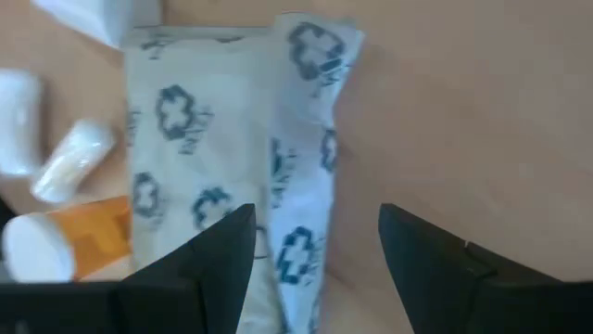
### Is the claim 'the white roll is not on the right side of the photo' correct?
Yes.

### To drag the white cap at (64, 246) toward the middle of the image, which side of it do you hold, right or left?
Right.

### Suppose the image is a map with north at the bottom. Is the white cap at (64, 246) north of the white roll?
Yes.

### A crop window starts centred on the image; to move it farther from the white roll, should it slide right or left?
Right.

### After flipping this image so top swaps with bottom, is the white cap at (64, 246) on the right or left?
Left.

